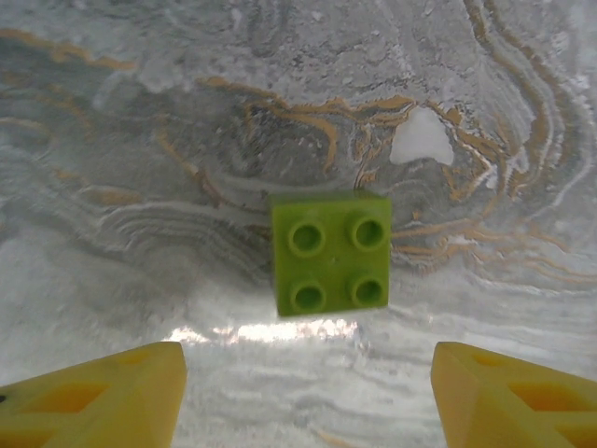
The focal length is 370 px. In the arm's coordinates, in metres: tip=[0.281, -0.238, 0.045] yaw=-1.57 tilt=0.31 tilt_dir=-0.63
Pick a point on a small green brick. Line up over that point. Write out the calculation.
Small green brick: at (330, 235)
Going straight down, the gripper lands at: (291, 314)
Gap right in the picture ≈ 0.007 m
Gap up in the picture ≈ 0.031 m
Picture right, in the arm's axes = (cos(yaw), sin(yaw)) = (cos(-1.57), sin(-1.57)) = (0.001, -1.000)
Picture up, in the arm's axes = (-sin(yaw), cos(yaw)) = (1.000, 0.001)
Move = gap right · picture right + gap up · picture up = 0.007 · (0.001, -1.000) + 0.031 · (1.000, 0.001) = (0.031, -0.007) m
Target = tip + move = (0.281, -0.238) + (0.031, -0.007) = (0.312, -0.245) m
Length of the move = √(0.031² + (-0.007)²) = 0.032 m
Already lined up (within 0.02 m)? 0.032 ≥ 0.02, so no
